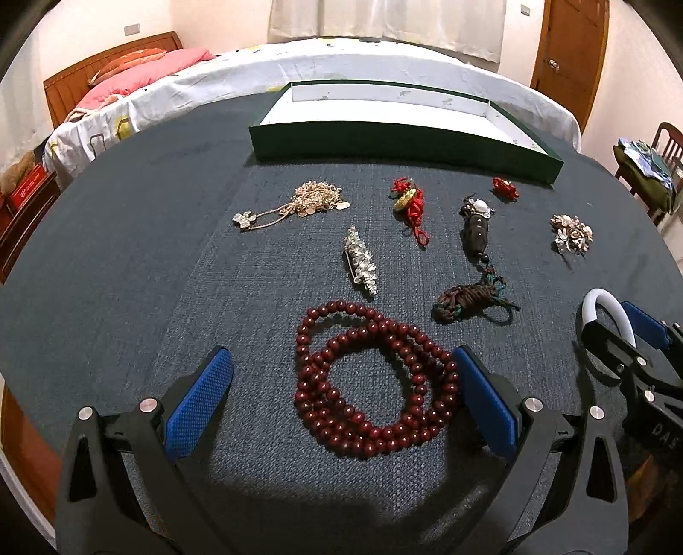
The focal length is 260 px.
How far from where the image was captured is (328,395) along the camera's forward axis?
0.313 feet

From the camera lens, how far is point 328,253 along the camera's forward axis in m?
0.152

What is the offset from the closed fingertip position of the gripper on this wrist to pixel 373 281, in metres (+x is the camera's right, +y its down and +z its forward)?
(0.016, -0.032, 0.003)

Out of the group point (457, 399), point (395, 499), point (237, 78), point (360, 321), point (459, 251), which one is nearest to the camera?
point (395, 499)

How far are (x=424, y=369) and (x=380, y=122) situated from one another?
0.187 metres

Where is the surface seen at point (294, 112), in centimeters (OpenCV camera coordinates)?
(-6.5, -22.3, 30.5)

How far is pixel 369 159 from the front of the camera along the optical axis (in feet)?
0.723

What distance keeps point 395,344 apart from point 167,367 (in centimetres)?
11.2

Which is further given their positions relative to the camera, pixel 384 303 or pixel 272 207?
pixel 272 207

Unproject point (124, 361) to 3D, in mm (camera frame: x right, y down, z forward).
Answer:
(-122, 48, 104)

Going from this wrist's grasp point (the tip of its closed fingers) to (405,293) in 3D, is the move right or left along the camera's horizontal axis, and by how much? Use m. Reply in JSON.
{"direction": "right", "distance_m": 0.034}

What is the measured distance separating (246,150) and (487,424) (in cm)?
28.8

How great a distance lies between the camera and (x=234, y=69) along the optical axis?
464 mm

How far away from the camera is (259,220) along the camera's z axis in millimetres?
169

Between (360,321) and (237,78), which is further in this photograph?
(237,78)

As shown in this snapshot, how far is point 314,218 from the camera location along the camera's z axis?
17.0cm

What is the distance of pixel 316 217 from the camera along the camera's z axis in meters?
0.170

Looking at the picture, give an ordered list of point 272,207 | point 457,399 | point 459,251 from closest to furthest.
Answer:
point 457,399
point 459,251
point 272,207

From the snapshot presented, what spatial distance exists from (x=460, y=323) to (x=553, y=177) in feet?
0.823

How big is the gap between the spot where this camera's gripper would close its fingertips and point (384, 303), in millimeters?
30

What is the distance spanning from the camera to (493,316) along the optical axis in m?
0.126

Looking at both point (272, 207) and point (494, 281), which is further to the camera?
point (272, 207)

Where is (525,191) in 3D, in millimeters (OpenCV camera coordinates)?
(184, -85, 207)

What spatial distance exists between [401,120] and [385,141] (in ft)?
0.401

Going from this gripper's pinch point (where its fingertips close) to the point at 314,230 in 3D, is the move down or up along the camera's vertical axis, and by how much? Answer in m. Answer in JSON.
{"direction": "up", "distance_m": 0.063}

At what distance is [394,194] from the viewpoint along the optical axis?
187 millimetres

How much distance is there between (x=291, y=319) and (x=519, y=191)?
0.777ft
